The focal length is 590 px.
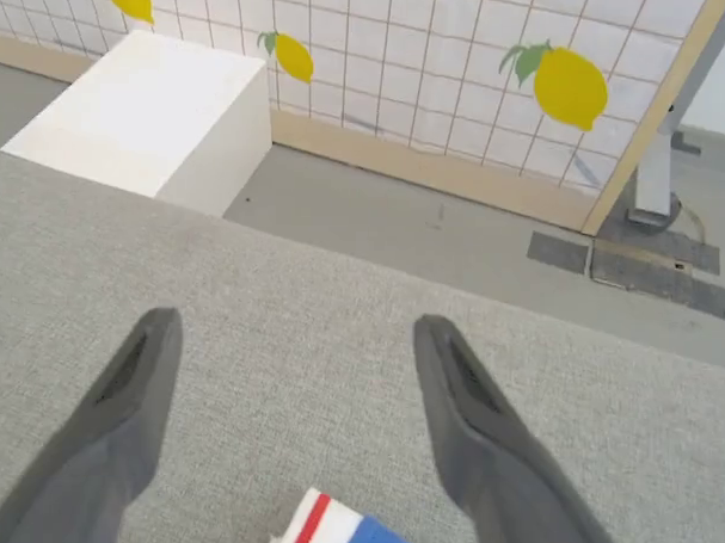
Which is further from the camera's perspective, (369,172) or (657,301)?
(369,172)

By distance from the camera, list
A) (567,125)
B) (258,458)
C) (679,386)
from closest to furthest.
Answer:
(258,458), (679,386), (567,125)

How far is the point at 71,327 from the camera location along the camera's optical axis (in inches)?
10.38

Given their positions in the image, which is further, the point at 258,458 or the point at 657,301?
the point at 657,301

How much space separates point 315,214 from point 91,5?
45.0 centimetres

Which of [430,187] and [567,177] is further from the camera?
[430,187]

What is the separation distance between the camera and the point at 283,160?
0.890 m

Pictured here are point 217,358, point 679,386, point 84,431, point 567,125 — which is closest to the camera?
point 84,431

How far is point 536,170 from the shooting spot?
2.557ft

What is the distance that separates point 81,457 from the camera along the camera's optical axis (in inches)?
2.75

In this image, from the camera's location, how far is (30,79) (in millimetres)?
950

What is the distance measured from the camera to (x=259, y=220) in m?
0.812

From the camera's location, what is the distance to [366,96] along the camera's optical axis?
2.544ft

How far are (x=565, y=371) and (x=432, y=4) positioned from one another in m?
0.499

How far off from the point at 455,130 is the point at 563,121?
0.125 meters

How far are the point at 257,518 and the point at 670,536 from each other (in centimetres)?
15.7

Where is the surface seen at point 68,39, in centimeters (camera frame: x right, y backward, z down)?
(-46.2, -87.3, -36.9)

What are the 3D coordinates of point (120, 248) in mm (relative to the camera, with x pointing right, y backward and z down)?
(-130, -303, -12)

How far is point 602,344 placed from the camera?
306mm

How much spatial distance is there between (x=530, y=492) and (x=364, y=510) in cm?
16.6

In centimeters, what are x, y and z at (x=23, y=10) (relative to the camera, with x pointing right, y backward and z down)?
(-53.2, -85.6, -41.6)

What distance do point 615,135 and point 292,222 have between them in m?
0.402

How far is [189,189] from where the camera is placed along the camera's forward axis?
69.7 centimetres
